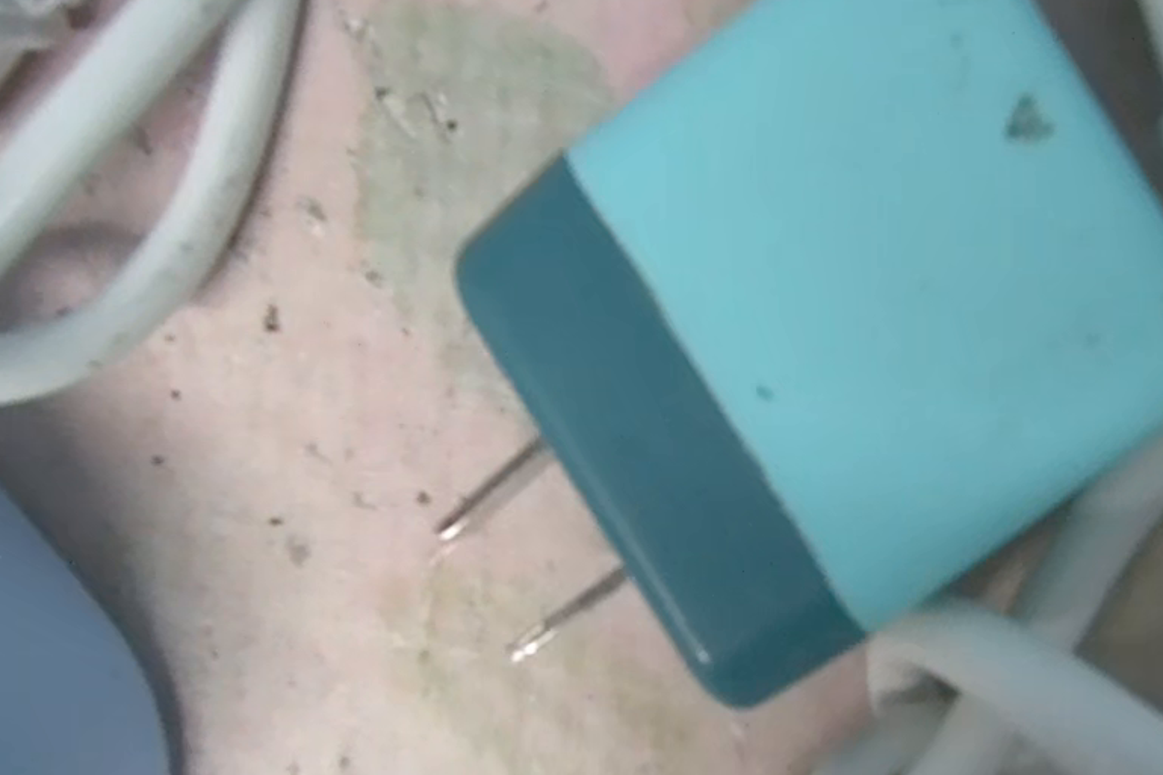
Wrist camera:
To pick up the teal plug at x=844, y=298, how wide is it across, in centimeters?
4.4 centimeters.
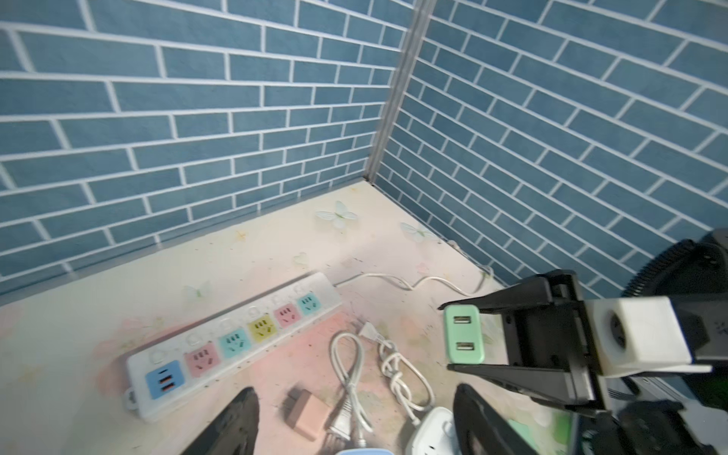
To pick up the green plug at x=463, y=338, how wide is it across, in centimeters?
2.7 centimeters.
